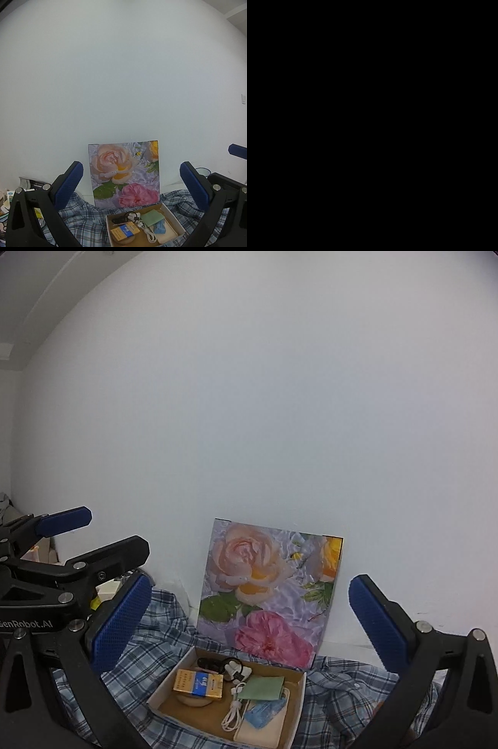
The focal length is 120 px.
Prompt: Find the distance between the rose-print panel at (125,173) and the camera. Use inches. Roughly is fine. Write numbers in words.
Response: Eighteen inches

Prompt: Is the camera closer to the blue-and-white plaid cloth at (86,218) than to pixel (107,113)? (yes/no)
Response: Yes

Prompt: Find the depth of pixel (181,188). Use inches. Roughly is fine. Write numbers in words.
Response: Twenty inches

Prompt: depth of pixel (124,132)
Use inches. Roughly is fine. Write numbers in words.
Response: Twenty-one inches

